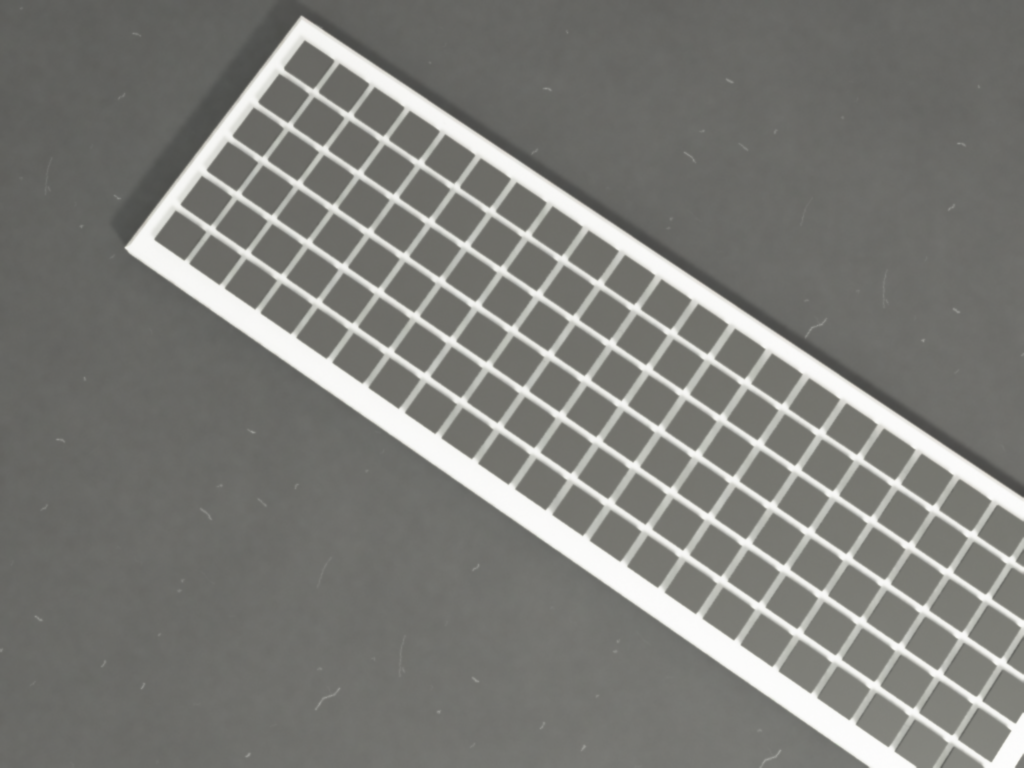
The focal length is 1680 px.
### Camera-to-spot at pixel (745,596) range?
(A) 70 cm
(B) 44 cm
A

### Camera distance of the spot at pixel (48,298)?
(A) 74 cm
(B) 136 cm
A

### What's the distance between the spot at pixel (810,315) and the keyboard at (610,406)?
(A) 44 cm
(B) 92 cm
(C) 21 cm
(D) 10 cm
D

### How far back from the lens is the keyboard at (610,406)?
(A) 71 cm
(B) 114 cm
A

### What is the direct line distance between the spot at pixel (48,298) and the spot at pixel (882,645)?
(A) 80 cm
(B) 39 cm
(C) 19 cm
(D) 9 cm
B

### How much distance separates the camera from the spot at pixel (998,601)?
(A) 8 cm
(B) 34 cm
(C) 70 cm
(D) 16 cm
C

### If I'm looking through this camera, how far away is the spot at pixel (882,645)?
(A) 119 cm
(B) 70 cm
B

